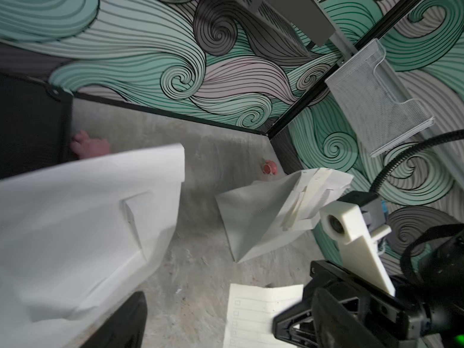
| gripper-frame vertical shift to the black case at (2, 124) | 28 millimeters up. |
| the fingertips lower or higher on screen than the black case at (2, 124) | Lower. |
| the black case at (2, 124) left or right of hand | Left. |
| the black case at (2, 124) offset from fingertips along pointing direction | 229 millimeters. |
